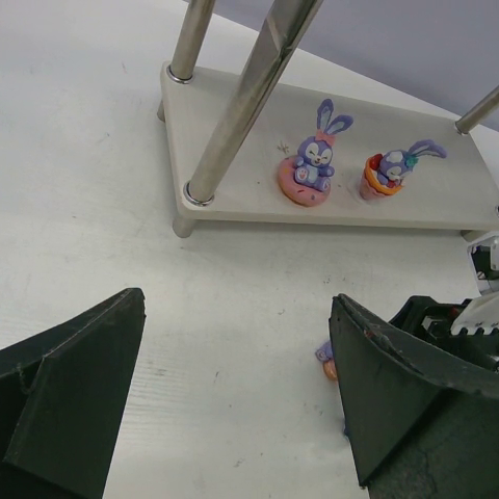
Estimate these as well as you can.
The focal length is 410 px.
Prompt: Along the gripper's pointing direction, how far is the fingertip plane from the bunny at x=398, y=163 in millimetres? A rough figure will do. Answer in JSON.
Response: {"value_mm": 257}

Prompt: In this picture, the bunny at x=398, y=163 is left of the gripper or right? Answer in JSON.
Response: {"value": "right"}

